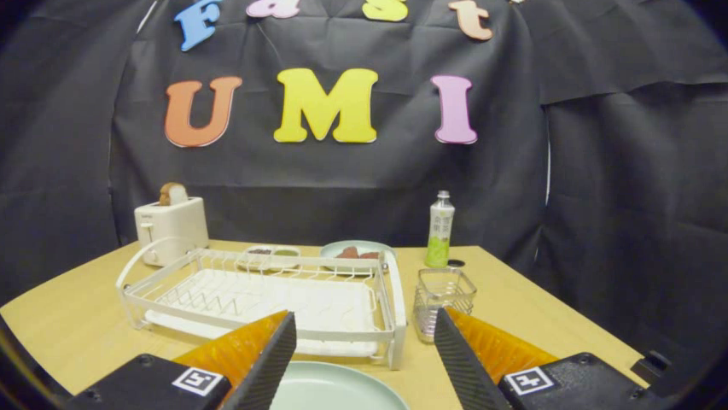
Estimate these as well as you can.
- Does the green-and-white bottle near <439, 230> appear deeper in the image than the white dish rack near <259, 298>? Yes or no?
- Yes.
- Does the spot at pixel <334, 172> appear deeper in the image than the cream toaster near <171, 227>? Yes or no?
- Yes.
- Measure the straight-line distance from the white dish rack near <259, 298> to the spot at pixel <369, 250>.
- Roughly 40.3 cm.
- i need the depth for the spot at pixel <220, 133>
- Roughly 83.4 cm.
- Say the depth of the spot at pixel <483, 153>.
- Roughly 95.4 cm.
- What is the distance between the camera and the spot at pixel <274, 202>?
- Roughly 89.3 cm.
